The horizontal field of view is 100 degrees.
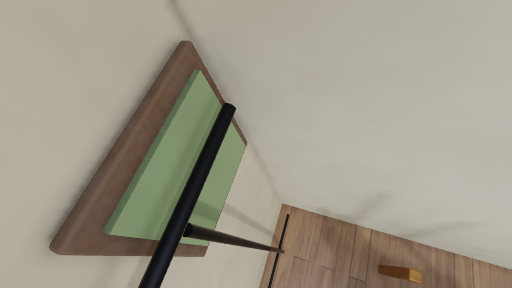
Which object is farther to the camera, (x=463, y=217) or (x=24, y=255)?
(x=463, y=217)

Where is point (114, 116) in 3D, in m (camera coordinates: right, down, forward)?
(-0.311, -0.060, 0.477)

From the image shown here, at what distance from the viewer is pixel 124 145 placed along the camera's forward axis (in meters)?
0.463

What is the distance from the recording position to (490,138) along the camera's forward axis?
0.626 m

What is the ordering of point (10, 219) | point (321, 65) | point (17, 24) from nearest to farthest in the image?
point (17, 24), point (10, 219), point (321, 65)

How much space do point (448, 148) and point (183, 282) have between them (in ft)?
3.572

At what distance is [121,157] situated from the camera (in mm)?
457

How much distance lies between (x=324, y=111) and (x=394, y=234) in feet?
6.767

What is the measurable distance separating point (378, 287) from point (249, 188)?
1726 mm

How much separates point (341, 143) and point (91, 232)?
86.2 cm

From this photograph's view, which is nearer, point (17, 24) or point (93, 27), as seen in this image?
point (17, 24)

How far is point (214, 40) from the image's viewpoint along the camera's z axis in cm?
63.1

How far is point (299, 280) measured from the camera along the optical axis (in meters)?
2.210

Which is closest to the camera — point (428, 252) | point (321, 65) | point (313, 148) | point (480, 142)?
point (321, 65)

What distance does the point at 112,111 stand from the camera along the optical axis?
1.545 feet

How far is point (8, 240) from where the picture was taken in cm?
35.1

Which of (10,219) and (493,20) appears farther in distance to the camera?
(493,20)

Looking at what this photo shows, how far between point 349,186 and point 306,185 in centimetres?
34.7

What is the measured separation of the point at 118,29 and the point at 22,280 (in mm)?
496

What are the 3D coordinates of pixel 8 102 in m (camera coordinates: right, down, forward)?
(-0.368, -0.062, 0.322)

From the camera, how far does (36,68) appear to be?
344 millimetres

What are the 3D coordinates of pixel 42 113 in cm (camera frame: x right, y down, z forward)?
(-35.5, -5.1, 36.1)

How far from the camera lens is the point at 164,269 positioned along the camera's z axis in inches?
18.40
